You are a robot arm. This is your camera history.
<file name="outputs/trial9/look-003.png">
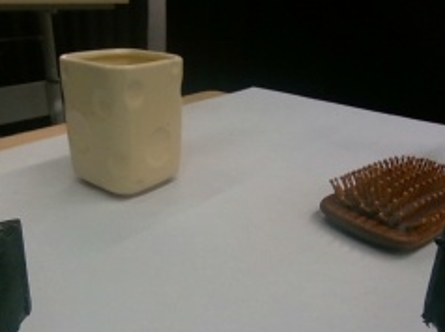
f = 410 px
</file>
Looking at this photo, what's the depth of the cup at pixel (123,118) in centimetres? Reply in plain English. The distance between the camera and the cup at pixel (123,118) comes out to 31.5 cm.
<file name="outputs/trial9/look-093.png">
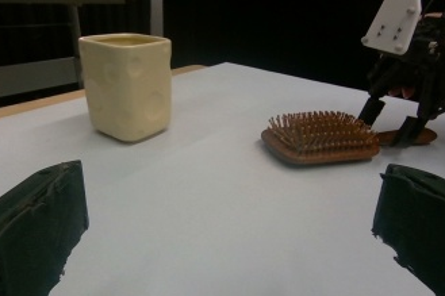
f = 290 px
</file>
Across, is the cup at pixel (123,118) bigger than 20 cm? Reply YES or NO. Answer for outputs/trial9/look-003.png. NO.
